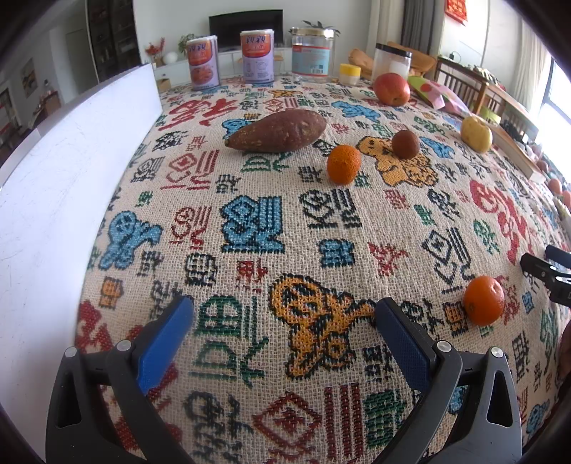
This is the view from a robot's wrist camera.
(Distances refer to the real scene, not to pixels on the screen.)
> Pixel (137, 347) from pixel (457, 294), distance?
about 18.1 cm
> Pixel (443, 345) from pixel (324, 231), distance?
about 10.1 cm
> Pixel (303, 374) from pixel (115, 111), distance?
about 28.5 cm
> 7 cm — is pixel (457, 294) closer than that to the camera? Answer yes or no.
no
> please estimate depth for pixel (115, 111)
about 15.8 cm
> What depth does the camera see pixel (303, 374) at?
about 9.2 cm
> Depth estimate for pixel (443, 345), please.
about 6.2 cm
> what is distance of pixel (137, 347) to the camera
about 6.2 cm
